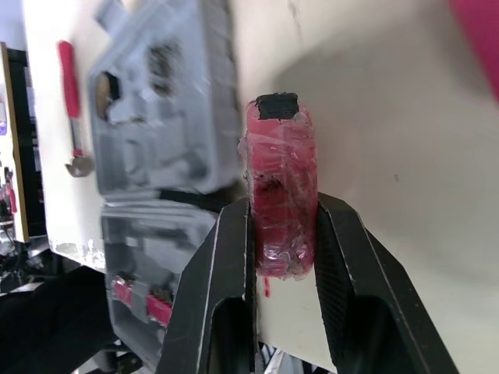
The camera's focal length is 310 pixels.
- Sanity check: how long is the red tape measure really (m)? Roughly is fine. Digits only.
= 0.05
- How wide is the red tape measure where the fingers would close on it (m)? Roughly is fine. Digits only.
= 0.02
